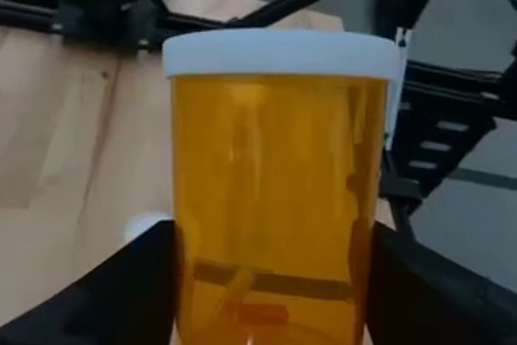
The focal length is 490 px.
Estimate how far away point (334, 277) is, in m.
0.092
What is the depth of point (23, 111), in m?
0.534
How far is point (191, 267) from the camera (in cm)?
9.6
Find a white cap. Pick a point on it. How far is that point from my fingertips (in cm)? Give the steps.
Where the fingertips would meet: pixel (274, 249), depth ≈ 11.0 cm
White cap: pixel (244, 50), depth ≈ 8.1 cm
Forward = object depth - fingertip depth = 8.1 - 11.0 = -2.9 cm
Right of the fingertips ≈ -0.8 cm
Down from the fingertips ≈ -3.8 cm
Straight-line distance = √(forward² + right² + down²) = √((-2.9)² + (-0.8)² + (-3.8)²) = 4.8 cm
